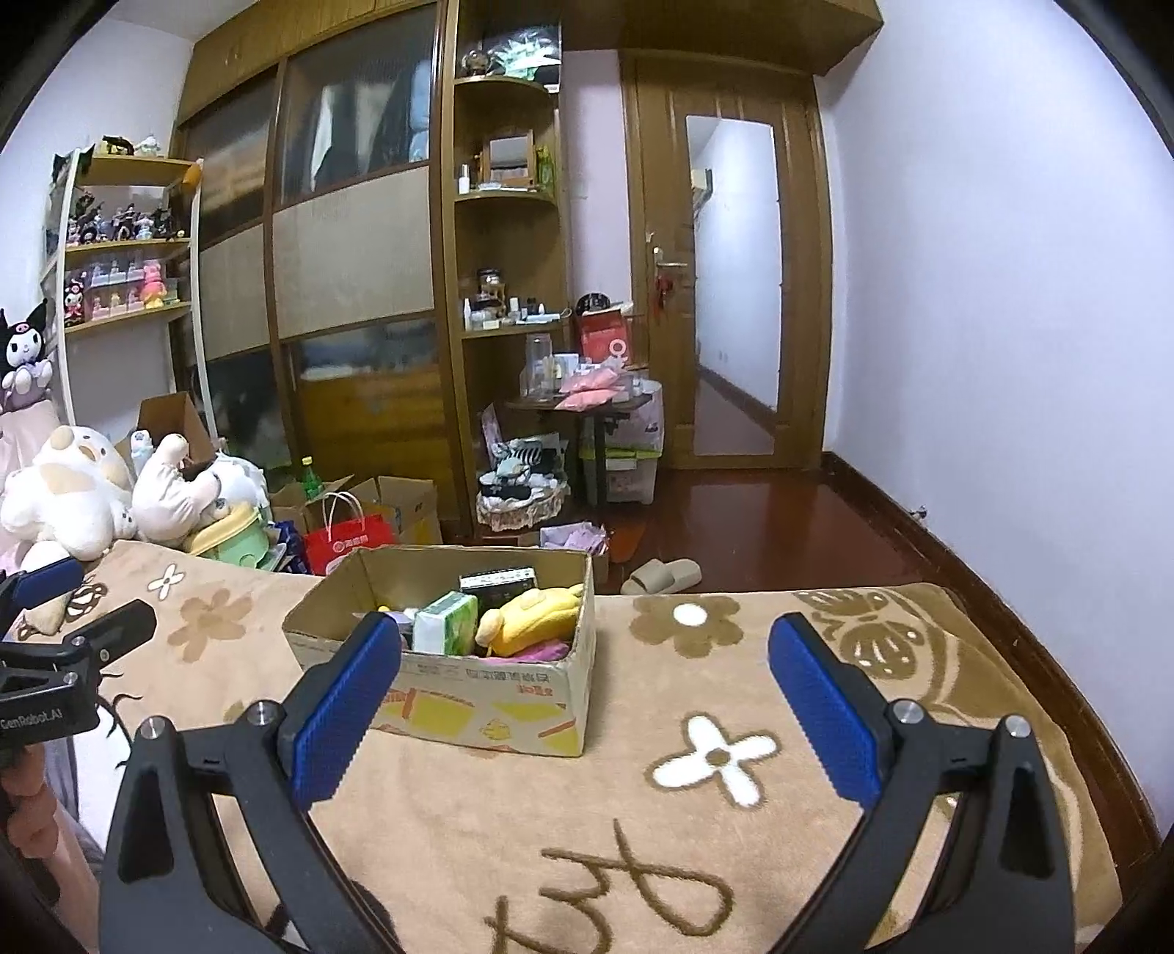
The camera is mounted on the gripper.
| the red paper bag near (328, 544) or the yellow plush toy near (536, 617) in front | the yellow plush toy |
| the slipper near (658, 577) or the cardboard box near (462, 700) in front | the cardboard box |
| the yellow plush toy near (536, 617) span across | 4.1 cm |
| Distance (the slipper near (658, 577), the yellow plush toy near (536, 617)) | 88.1 cm |
